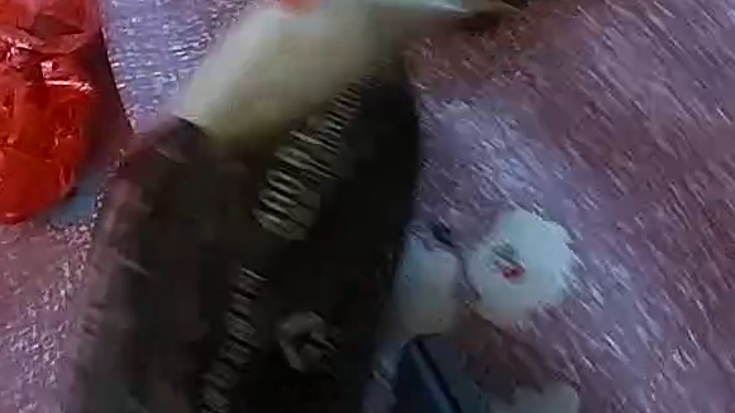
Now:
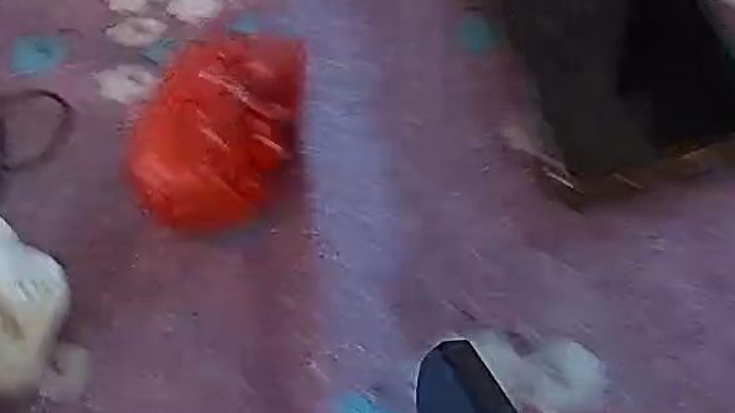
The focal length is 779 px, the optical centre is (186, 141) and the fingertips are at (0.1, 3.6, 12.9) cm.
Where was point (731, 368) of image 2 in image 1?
out of view
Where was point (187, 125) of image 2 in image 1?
out of view
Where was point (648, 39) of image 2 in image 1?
out of view
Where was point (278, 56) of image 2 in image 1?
out of view
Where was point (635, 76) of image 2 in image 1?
out of view
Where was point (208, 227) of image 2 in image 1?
[33, 207]
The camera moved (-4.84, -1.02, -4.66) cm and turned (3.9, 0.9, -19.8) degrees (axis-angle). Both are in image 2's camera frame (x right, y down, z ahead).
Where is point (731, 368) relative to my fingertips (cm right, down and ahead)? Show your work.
Match in image 1: out of view, so can't triangulate
Depth ≈ 14.5 cm
Right of the camera ≈ 12.9 cm
Down from the camera ≈ 5.4 cm
Offset = (right, down, depth) − fingertips = (12.9, 5.4, 14.5) − (0.1, 3.6, 12.9) = (12.8, 1.8, 1.6) cm
If I closed now, would that point be between the fingertips? no
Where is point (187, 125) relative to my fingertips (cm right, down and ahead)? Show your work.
Match in image 1: out of view, so can't triangulate
Depth ≈ 22.0 cm
Right of the camera = (x − centre x) × depth ÷ focal length = (187 − 186) × 22.0 ÷ 779 = 0.0 cm
Down from the camera = (y − centre y) × depth ÷ focal length = (125 − 141) × 22.0 ÷ 779 = -0.5 cm
Offset = (right, down, depth) − fingertips = (0.0, -0.5, 22.0) − (0.1, 3.6, 12.9) = (-0.1, -4.1, 9.1) cm
If I closed now, would that point be between the fingertips? no
